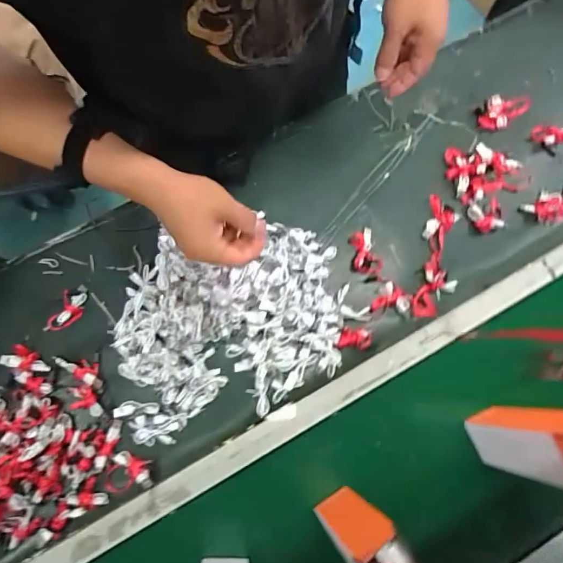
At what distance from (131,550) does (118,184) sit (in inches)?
24.20

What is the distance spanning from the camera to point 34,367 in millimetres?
577

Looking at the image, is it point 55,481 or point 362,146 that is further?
point 362,146

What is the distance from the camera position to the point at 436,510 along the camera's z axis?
0.659 m

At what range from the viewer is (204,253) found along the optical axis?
447 mm

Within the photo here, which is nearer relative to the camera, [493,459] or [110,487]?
[110,487]

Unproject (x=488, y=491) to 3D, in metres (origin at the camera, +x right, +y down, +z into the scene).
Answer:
(0.301, 0.313, 0.641)

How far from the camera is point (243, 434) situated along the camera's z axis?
60.2cm

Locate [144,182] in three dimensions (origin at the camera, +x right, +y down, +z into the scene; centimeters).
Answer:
(-14.1, -10.0, 41.8)

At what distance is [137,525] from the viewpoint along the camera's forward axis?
0.553 metres

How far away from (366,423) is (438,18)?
2.010 feet

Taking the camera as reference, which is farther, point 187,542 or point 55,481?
point 187,542

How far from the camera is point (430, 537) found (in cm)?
63.8

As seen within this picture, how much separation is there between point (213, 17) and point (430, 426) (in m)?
0.687

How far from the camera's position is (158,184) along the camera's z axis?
42.1cm

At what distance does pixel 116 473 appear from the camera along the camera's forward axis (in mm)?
560

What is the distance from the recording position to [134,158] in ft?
1.346

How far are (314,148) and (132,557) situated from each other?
29.95 inches

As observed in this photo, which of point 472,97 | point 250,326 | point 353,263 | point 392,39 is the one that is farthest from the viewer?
point 472,97

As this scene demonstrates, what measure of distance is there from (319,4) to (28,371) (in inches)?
22.83

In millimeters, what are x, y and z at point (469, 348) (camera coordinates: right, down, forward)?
(325, 120, 772)

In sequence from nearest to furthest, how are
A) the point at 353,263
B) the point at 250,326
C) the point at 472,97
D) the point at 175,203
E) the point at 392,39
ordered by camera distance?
1. the point at 175,203
2. the point at 392,39
3. the point at 250,326
4. the point at 353,263
5. the point at 472,97

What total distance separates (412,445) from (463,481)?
9.1 centimetres
